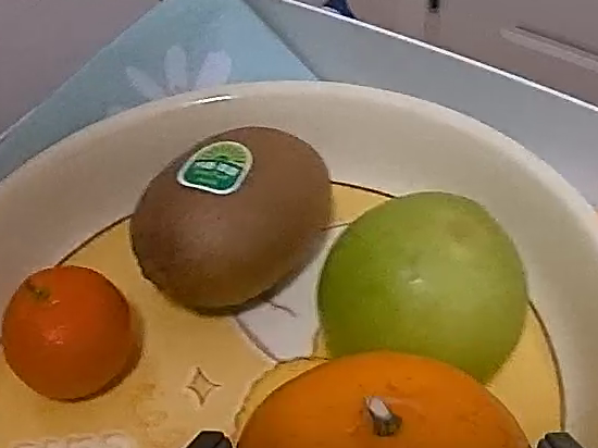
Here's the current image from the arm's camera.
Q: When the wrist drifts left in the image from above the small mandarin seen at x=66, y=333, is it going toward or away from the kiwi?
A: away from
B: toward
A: A
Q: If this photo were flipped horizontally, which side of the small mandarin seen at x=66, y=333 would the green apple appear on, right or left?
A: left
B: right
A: A
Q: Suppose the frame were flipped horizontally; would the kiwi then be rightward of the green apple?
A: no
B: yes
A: B
